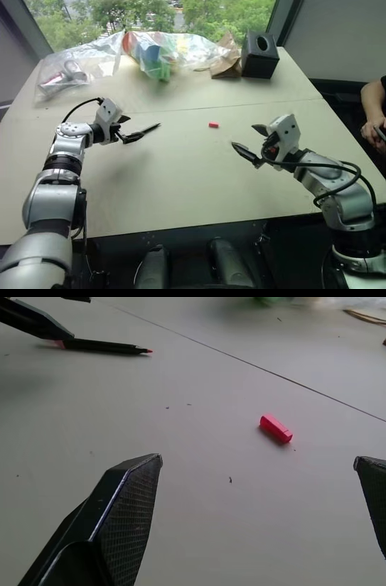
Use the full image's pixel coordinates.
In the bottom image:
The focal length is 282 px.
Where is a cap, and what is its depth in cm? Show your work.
Location: (275, 428)
Opposite edges: (261, 417), (290, 440)
Span in the image = √((290 − 261)² + (440 − 417)²) = 37 px
Physical span ≈ 3.2 cm
Depth = focal length × physical span ÷ span in the image = 282 × 3.2 ÷ 37 = 24.4 cm
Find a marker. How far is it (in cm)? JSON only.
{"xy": [108, 346], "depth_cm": 30.9}
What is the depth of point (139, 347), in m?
0.314
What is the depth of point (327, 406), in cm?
27.0
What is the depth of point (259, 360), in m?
0.322
